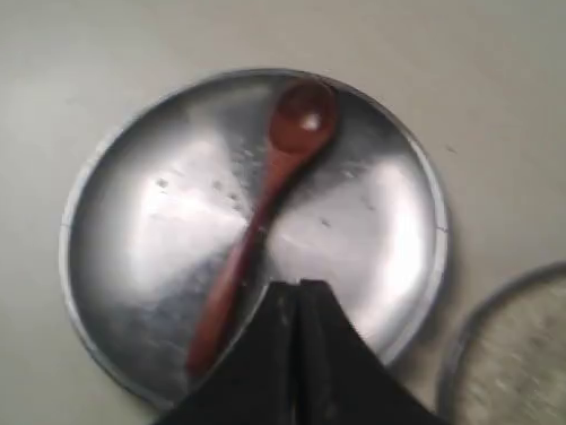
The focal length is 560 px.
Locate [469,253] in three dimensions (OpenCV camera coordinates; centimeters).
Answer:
(10.2, 2.2, 30.5)

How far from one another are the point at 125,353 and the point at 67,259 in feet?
0.193

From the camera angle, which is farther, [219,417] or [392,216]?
[392,216]

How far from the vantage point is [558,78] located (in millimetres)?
346

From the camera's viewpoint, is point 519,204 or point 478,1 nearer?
point 519,204

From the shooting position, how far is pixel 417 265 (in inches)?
11.43

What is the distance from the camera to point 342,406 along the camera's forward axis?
2.90 inches

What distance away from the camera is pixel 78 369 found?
0.939ft

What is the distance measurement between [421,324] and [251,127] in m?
0.147

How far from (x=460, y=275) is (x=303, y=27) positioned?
0.187m

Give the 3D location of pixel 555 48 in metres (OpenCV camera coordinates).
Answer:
(0.178, -0.108, 0.355)

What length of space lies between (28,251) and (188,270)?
0.287 ft

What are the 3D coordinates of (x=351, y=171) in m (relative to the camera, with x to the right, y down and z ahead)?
(0.040, -0.024, 0.318)

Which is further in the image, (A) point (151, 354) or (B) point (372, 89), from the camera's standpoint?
(B) point (372, 89)

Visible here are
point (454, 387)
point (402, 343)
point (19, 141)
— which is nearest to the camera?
point (454, 387)

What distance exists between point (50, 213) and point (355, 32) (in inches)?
8.60

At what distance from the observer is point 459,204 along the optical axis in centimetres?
31.5

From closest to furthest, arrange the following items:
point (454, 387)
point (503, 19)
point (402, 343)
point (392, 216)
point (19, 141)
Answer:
point (454, 387)
point (402, 343)
point (392, 216)
point (19, 141)
point (503, 19)

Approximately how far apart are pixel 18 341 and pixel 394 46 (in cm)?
27.6

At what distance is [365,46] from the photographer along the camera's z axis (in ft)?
1.171

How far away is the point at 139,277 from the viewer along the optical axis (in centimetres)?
29.7

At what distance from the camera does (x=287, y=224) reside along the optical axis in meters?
0.308

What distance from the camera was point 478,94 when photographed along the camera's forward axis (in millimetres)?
343
